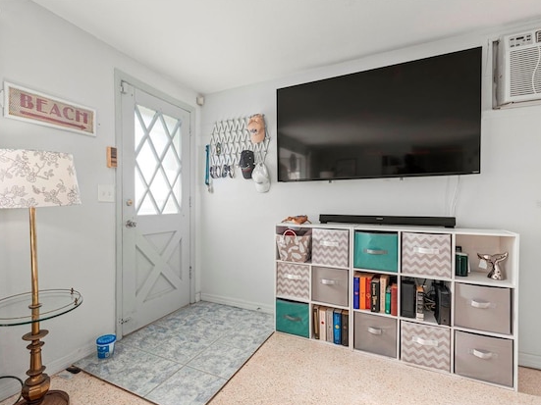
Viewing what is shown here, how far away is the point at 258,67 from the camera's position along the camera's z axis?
99.1 inches

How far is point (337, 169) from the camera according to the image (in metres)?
2.33

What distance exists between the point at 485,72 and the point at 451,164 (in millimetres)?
747

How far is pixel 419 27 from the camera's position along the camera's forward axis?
203 cm

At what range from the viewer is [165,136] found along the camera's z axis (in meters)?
2.66

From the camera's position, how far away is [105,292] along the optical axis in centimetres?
208

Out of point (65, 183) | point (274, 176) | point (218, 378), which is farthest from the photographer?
point (274, 176)

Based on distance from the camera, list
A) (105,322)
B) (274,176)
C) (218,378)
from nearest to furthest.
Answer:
(218,378)
(105,322)
(274,176)

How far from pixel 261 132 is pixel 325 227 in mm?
1140

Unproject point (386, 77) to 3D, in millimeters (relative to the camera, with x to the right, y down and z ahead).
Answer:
(871, -944, 2144)

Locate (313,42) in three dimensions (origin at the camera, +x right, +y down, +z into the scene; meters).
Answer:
(0.33, -1.24, 2.17)

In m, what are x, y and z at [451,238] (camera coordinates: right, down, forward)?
(1.18, 0.24, 1.87)

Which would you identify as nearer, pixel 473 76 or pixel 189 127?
pixel 473 76

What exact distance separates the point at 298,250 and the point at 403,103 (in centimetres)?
137

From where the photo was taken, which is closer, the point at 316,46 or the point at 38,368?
the point at 38,368

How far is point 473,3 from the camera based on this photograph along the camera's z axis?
180cm

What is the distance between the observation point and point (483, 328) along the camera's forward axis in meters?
1.79

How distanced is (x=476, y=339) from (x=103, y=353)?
2501 millimetres

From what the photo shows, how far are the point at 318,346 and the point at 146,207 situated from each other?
6.17ft

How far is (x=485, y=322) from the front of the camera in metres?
1.79

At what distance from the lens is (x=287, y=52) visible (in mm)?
2290

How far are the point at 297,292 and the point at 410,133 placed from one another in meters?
1.51

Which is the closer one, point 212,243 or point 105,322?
point 105,322
